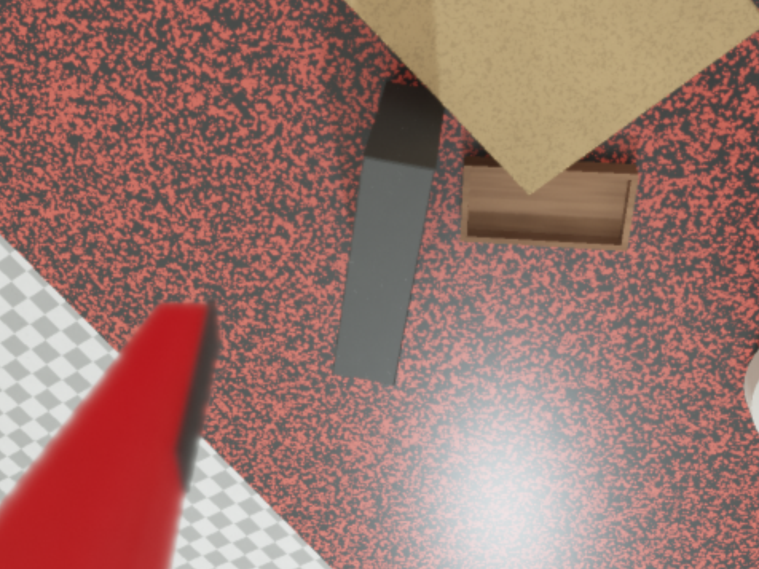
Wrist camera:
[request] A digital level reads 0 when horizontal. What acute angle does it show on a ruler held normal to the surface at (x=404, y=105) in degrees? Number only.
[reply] 0
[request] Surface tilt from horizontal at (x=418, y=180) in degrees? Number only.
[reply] 0
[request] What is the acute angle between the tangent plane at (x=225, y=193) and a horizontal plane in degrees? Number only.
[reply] 0
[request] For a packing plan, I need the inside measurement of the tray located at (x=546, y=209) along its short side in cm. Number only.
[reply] 4
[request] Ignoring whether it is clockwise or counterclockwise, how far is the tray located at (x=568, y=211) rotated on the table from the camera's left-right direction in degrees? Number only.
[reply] 0
